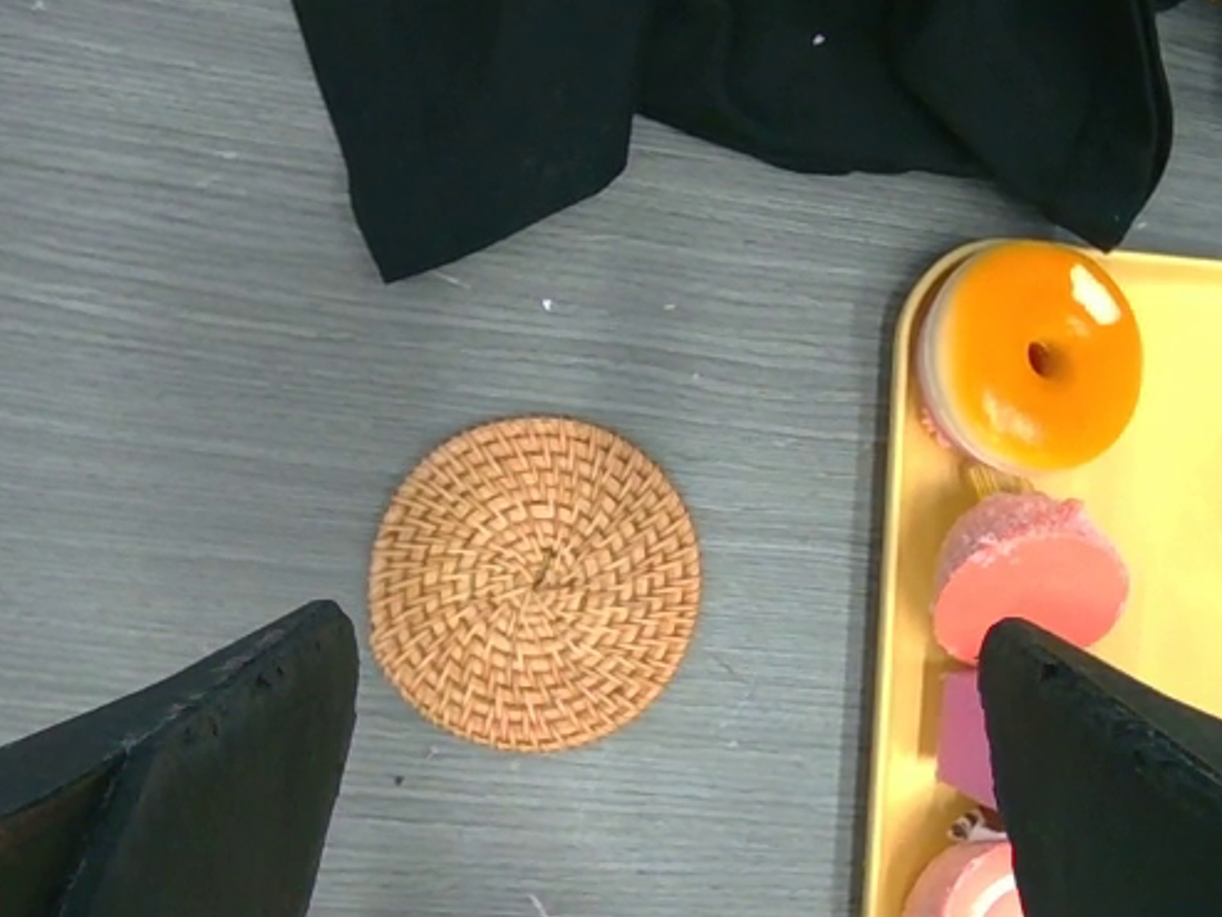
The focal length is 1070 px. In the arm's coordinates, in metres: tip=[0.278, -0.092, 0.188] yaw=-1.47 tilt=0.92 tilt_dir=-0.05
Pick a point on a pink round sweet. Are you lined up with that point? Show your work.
Pink round sweet: at (1032, 566)
Going straight down, the gripper lands at: (557, 587)
Error right in the picture ≈ 0.128 m
Error up in the picture ≈ 0.006 m
Picture right, in the arm's axes = (cos(yaw), sin(yaw)) = (cos(-1.47), sin(-1.47)) = (0.101, -0.995)
Picture up, in the arm's axes = (-sin(yaw), cos(yaw)) = (0.995, 0.101)
Move = error right × picture right + error up × picture up = 0.128 × (0.101, -0.995) + 0.006 × (0.995, 0.101) = (0.019, -0.127) m
New position = tip + move = (0.278, -0.092) + (0.019, -0.127) = (0.297, -0.219) m
Length of the move = √(0.019² + (-0.127)²) = 0.128 m
Lined up (within 0.02 m)? 0.128 ≥ 0.02, so no
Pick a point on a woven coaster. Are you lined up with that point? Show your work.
Woven coaster: at (536, 553)
Going straight down, the gripper lands at: (557, 587)
Error right in the picture ≈ -0.006 m
Error up in the picture ≈ 0.010 m
Picture right, in the arm's axes = (cos(yaw), sin(yaw)) = (cos(-1.47), sin(-1.47)) = (0.101, -0.995)
Picture up, in the arm's axes = (-sin(yaw), cos(yaw)) = (0.995, 0.101)
Move = error right × picture right + error up × picture up = -0.006 × (0.101, -0.995) + 0.010 × (0.995, 0.101) = (0.009, 0.007) m
New position = tip + move = (0.278, -0.092) + (0.009, 0.007) = (0.287, -0.085) m
Length of the move = √(0.009² + 0.007²) = 0.011 m
Lined up (within 0.02 m)? 0.011 < 0.02, so yes
